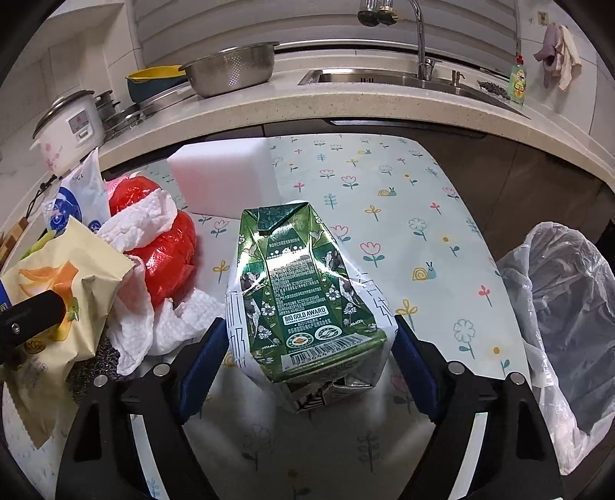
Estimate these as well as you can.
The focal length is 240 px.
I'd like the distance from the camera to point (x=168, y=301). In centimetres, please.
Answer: about 12.9 cm
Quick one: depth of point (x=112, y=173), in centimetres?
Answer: about 39.7 cm
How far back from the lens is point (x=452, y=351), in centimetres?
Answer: about 11.4 cm
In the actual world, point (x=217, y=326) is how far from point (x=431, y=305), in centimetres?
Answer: about 12.5 cm
